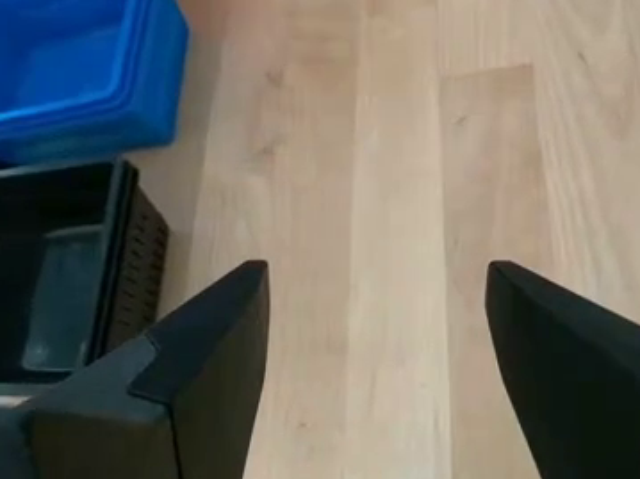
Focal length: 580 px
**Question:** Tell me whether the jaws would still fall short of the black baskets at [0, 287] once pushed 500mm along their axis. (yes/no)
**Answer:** no

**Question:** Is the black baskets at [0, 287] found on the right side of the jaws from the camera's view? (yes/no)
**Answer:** no

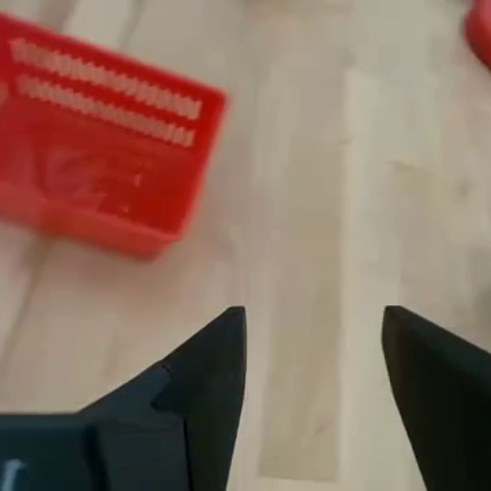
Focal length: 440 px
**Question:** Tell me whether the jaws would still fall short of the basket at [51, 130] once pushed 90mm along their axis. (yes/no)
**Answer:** yes

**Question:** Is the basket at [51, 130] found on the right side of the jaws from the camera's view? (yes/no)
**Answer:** no

